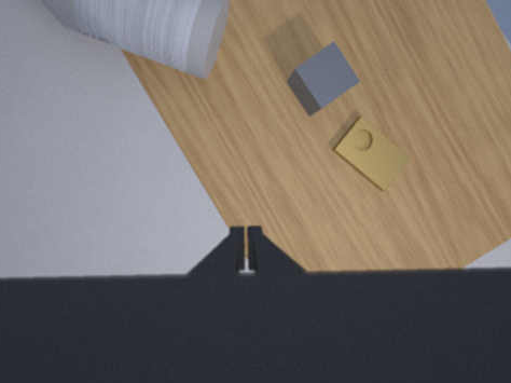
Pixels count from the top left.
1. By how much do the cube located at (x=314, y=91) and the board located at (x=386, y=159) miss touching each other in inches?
1.1
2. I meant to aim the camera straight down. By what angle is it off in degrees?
6
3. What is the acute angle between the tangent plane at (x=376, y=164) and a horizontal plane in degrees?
0
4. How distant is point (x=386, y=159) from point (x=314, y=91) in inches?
3.9
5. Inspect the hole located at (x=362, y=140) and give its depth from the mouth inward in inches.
0.2
